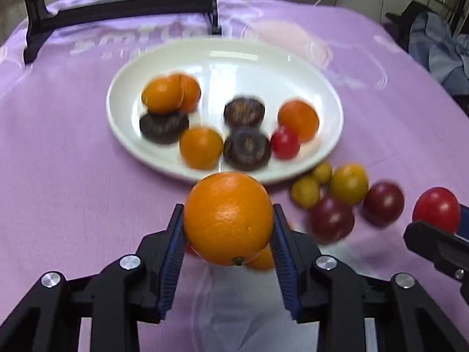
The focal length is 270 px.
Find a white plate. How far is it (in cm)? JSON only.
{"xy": [229, 68], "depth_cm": 35.1}
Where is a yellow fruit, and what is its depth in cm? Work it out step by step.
Pixel: (304, 193)
Edge pixels: (294, 203), (317, 180)
Apparent span = sqrt((317 - 294)**2 + (203 - 180)**2) = 33 px
Physical span ~ 2.7 cm
Depth = focal length * physical span / apparent span = 270 * 2.7 / 33 = 22.1 cm
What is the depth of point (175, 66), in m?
0.34
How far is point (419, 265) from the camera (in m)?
0.18
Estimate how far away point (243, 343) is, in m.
0.15
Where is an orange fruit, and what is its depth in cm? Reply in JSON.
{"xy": [227, 212], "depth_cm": 9.5}
